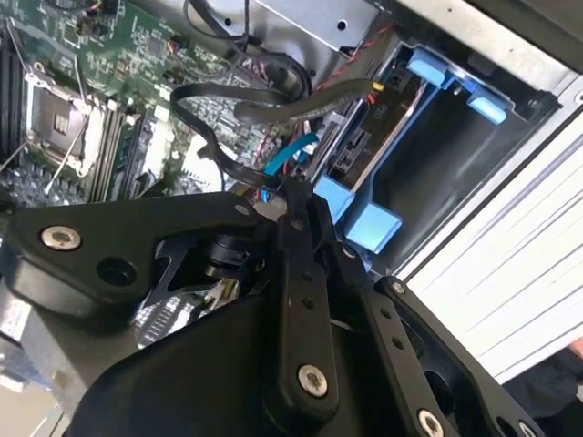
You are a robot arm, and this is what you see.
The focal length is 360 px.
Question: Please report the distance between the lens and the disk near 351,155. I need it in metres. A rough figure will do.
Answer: It's roughly 0.19 metres from the lens.

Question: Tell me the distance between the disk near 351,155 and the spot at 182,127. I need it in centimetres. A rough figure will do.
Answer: Estimated: 21 centimetres.

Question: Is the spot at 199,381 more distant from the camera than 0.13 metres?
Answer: nope

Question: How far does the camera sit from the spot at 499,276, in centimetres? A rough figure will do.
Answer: That's 37 centimetres.

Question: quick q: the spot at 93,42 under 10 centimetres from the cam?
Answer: nope

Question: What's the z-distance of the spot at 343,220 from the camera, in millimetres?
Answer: 220 millimetres or so.

